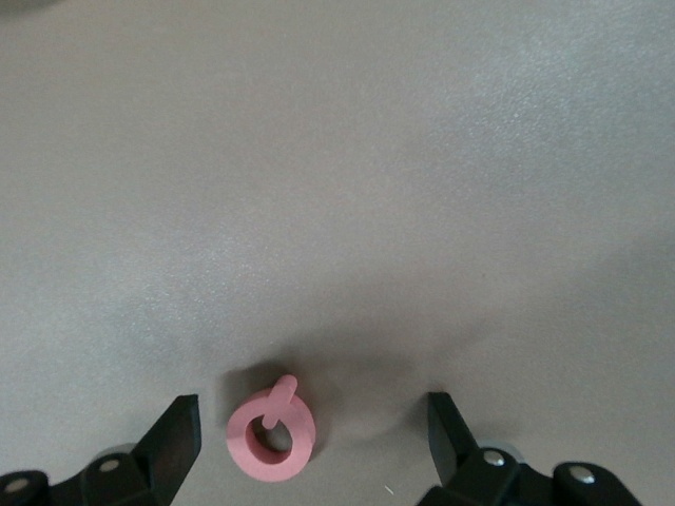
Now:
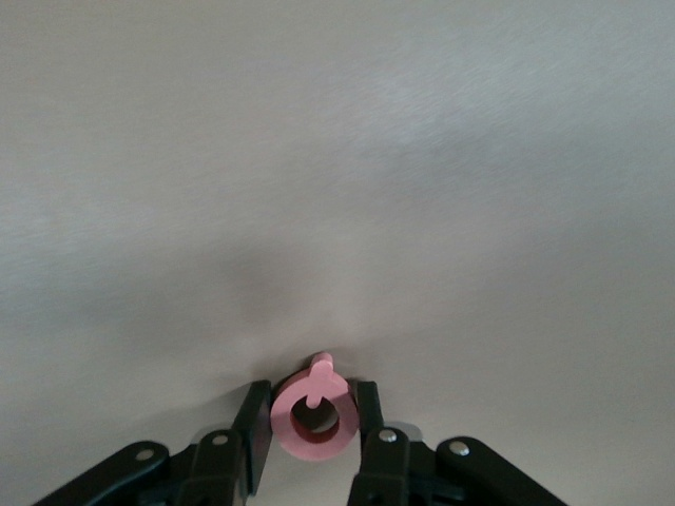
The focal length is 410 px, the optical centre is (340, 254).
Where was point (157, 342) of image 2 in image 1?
[360, 289]
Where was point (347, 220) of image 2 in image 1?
[545, 123]
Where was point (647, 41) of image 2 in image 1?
out of view
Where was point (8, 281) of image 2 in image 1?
[225, 248]
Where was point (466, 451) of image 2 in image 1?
on the gripper
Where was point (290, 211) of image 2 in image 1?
[477, 126]
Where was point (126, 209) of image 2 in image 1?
[312, 160]
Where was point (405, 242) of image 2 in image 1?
[624, 133]
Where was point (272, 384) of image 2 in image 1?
on the gripper
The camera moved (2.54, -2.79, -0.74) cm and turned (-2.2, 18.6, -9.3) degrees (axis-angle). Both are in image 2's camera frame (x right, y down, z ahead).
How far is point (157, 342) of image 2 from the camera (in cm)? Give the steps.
In image 1: (360, 289)
Lens distortion: small
Without the rotation = (360, 289) rotated by (2.2, -18.6, 9.3) degrees = (220, 266)
Shift in y = 266 − 342 = -76 px
Pixels from centre = 266 − 254 = 12 px
Depth = (focal length × move down − pixels from centre × move ahead) ÷ shift = (410 × (-2.79) − 12 × (-0.74)) ÷ (-76) = (-1143.9 − (-8.88)) ÷ (-76) = -1135.02 ÷ (-76) = 14.9 cm
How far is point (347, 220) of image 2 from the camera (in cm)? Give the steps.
In image 1: (545, 123)
Lens distortion: small
Without the rotation = (545, 123) rotated by (2.2, -18.6, 9.3) degrees = (416, 142)
Shift in y = 142 − 220 = -78 px
Pixels from centre = 142 − 254 = -112 px
Depth = (focal length × move down − pixels from centre × move ahead) ÷ shift = (410 × (-2.79) − (-112) × (-0.74)) ÷ (-78) = (-1143.9 − 82.88) ÷ (-78) = -1226.78 ÷ (-78) = 15.7 cm
